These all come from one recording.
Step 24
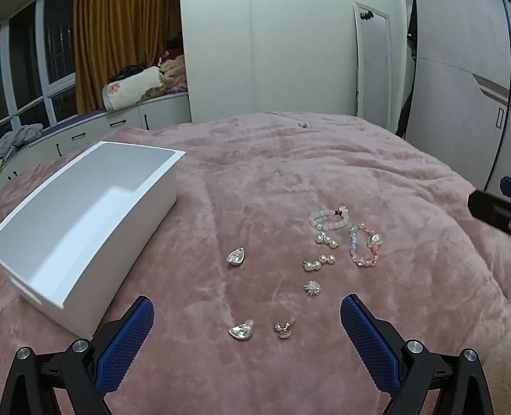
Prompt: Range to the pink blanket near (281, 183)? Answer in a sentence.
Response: The pink blanket near (281, 183) appears at a camera distance of 46.3 cm.

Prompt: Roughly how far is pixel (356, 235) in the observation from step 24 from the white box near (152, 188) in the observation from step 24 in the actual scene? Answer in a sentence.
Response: The distance separating pixel (356, 235) in the observation from step 24 and the white box near (152, 188) in the observation from step 24 is roughly 30.7 cm.

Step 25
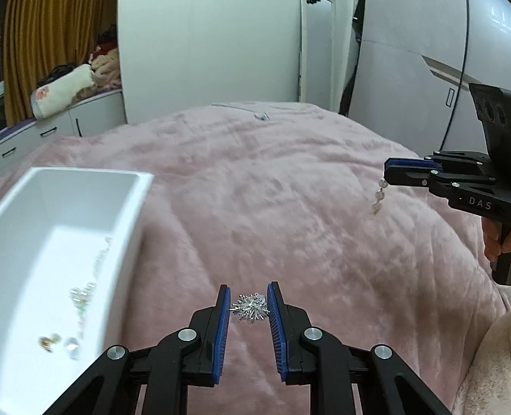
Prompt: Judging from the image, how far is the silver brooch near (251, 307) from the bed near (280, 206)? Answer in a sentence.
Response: Measured in 3D, the distance from the silver brooch near (251, 307) to the bed near (280, 206) is 26.8 cm.

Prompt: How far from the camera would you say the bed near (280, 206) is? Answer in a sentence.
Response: From the viewpoint of this photo, the bed near (280, 206) is 37.2 cm away.

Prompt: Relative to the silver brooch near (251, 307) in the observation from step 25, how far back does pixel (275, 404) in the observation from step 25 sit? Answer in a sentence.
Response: Depth-wise, pixel (275, 404) in the observation from step 25 exceeds the silver brooch near (251, 307) in the observation from step 25 by 3.7 cm.

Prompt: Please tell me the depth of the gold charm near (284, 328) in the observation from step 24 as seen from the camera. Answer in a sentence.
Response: Measured from the camera, the gold charm near (284, 328) in the observation from step 24 is 22.3 cm away.

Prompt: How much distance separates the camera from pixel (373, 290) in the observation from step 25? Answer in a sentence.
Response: Looking through the camera, pixel (373, 290) in the observation from step 25 is about 26.3 cm away.

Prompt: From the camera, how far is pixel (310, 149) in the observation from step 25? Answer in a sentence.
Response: Looking through the camera, pixel (310, 149) in the observation from step 25 is about 54.8 cm away.

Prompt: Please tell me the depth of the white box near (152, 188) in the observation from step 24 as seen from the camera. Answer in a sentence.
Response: Measured from the camera, the white box near (152, 188) in the observation from step 24 is 27.0 cm away.

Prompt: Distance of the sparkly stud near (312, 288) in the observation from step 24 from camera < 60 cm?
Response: Yep.

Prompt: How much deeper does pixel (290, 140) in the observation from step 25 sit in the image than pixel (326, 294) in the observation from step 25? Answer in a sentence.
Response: The distance from the camera to pixel (290, 140) in the observation from step 25 minus the distance to pixel (326, 294) in the observation from step 25 comes out to 32.0 cm.

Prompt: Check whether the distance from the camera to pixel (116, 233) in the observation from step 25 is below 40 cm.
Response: Yep.

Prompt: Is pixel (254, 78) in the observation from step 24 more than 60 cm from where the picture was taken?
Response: Yep.

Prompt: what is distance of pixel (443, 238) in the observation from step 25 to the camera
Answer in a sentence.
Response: The depth of pixel (443, 238) in the observation from step 25 is 33.4 cm.

